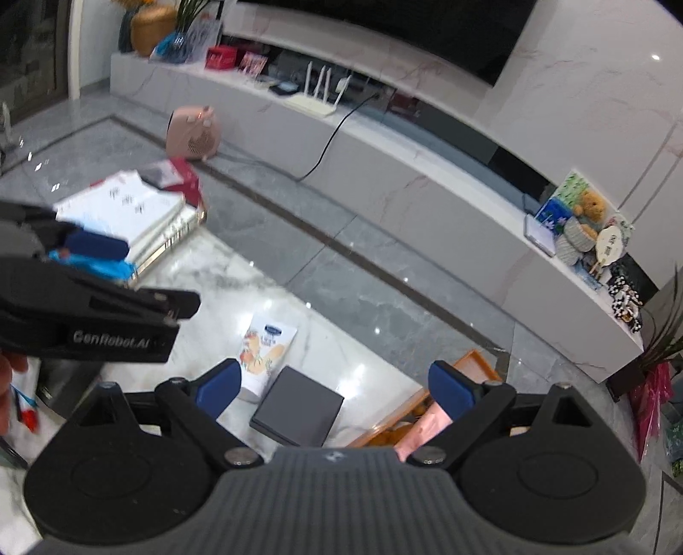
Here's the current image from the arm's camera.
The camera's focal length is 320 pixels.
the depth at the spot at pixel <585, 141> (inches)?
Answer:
Somewhere near 32.6 inches.
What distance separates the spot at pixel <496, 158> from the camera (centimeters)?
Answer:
Somewhere near 112.0 centimeters.
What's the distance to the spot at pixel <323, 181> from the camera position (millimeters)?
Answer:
It's roughly 1239 millimeters from the lens.
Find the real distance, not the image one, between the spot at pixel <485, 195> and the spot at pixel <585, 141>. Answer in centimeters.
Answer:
Best guess: 48.9 centimeters.
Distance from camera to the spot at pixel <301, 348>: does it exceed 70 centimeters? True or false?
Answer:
False
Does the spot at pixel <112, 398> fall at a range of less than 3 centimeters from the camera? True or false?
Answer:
False
